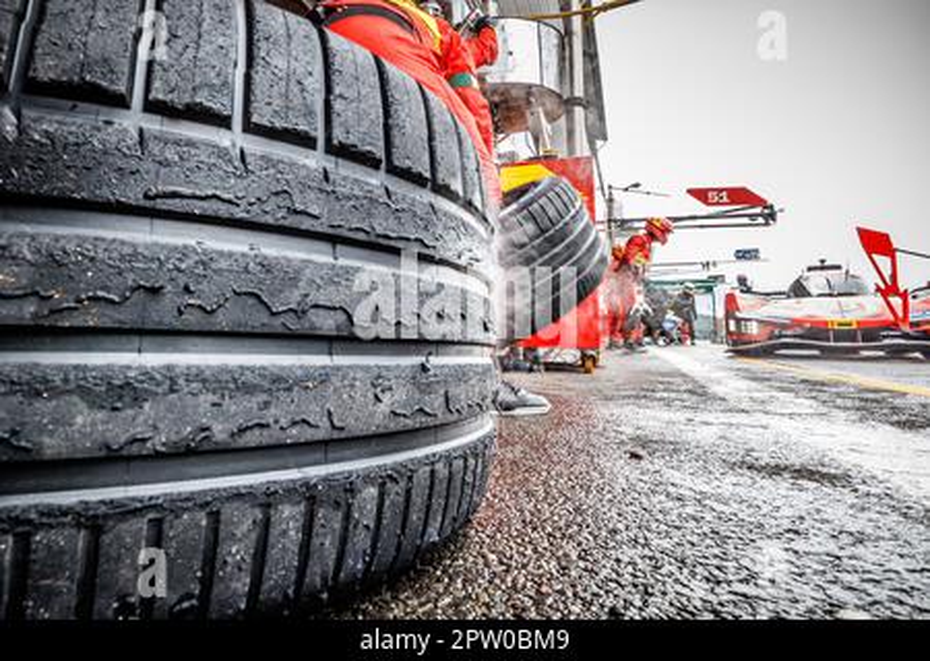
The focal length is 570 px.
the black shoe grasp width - 10 centimeters
